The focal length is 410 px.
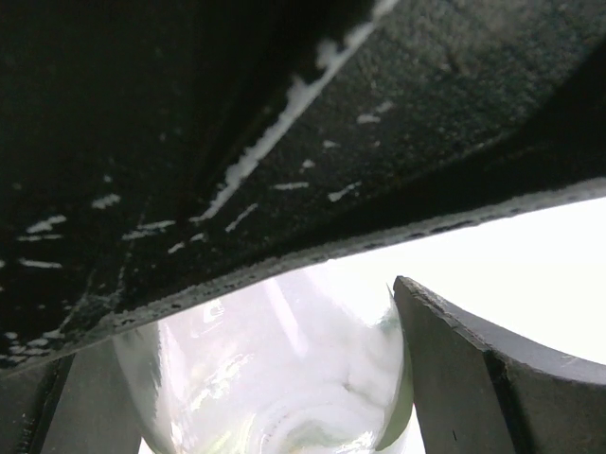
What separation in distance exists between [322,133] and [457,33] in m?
0.01

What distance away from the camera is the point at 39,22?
0.03m

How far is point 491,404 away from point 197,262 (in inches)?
3.06

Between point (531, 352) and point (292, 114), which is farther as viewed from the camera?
point (531, 352)

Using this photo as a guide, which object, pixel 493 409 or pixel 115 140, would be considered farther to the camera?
pixel 493 409

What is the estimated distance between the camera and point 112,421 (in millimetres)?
80

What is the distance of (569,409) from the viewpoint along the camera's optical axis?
0.227 ft

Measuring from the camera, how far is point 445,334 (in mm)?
111

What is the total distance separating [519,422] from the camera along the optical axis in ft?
0.27

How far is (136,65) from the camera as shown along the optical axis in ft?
0.10

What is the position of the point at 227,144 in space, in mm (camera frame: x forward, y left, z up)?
(37, 7, 7)

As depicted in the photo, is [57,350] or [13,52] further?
[57,350]

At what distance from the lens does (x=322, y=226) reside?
1.81 inches

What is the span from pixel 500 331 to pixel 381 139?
0.269ft

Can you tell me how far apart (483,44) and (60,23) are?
3.4 centimetres

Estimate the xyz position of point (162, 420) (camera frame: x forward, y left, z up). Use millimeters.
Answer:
(104, 37, -50)

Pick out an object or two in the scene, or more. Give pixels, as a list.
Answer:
- clear glass (273, 379)

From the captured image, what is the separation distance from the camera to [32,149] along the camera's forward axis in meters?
0.03
